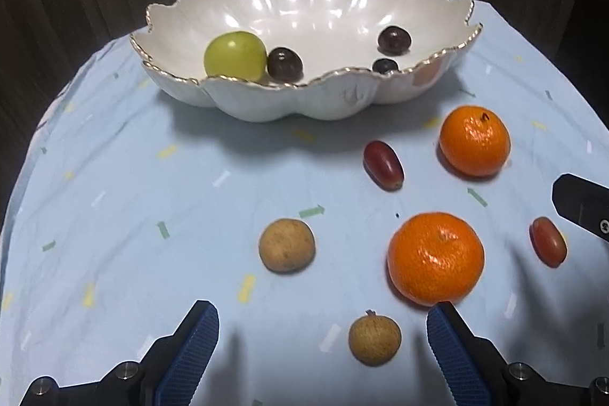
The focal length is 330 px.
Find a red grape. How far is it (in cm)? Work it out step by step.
Pixel: (383, 164)
Edge pixels: (368, 143), (398, 189)
Size in pixels = sqrt((398 - 368)^2 + (189 - 143)^2) = 55 px
Real size: about 3.4 cm
Depth = focal length * real size / size in pixels = 330 * 3.4 / 55 = 20.4 cm
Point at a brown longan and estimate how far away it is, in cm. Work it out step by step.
Pixel: (287, 244)
Edge pixels: (258, 246), (316, 246)
Size in pixels = 316 - 258 = 58 px
Real size: about 2.8 cm
Depth = focal length * real size / size in pixels = 330 * 2.8 / 58 = 15.9 cm
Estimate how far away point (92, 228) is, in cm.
17.9
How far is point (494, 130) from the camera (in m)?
0.172
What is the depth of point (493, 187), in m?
0.189
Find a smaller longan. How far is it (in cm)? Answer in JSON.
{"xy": [374, 339], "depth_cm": 12.9}
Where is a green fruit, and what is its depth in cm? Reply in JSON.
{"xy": [235, 55], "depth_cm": 20.6}
